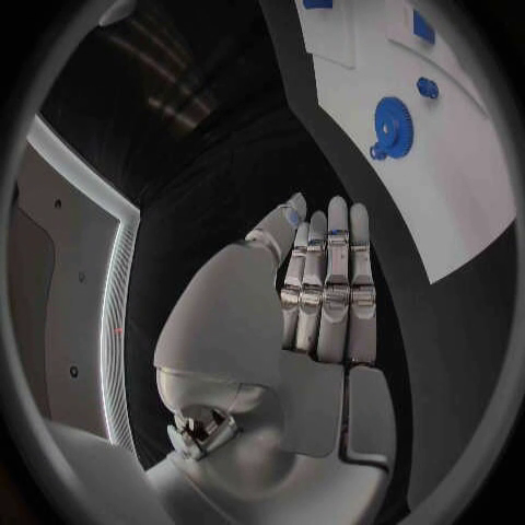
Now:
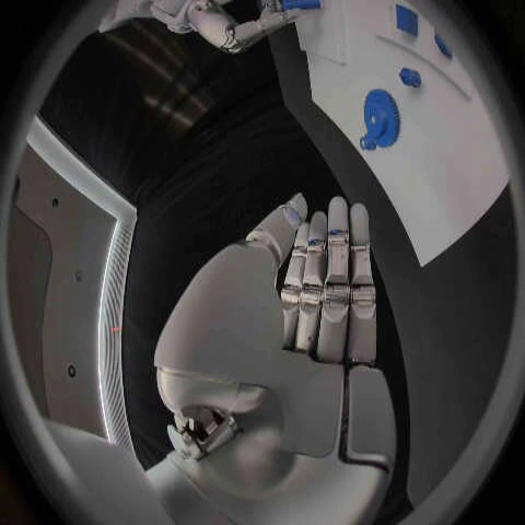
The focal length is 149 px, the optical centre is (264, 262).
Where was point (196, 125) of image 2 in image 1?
[199, 127]
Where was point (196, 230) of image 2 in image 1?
[199, 233]
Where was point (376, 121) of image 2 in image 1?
[388, 131]
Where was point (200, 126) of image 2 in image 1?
[203, 128]
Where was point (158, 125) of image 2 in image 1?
[160, 126]
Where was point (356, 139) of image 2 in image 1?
[365, 147]
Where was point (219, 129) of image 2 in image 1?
[222, 131]
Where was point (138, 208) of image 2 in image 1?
[141, 209]
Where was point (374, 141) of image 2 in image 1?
[385, 151]
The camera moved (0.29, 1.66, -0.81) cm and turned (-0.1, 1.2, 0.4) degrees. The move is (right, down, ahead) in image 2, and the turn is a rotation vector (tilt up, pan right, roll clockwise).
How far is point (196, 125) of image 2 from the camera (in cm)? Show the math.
Same point in image 1: (199, 127)
Lens distortion: too large to triangulate
Depth ≈ 94.9 cm
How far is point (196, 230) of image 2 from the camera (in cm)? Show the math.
Same point in image 1: (199, 233)
Lens distortion: too large to triangulate
Depth ≈ 85.9 cm
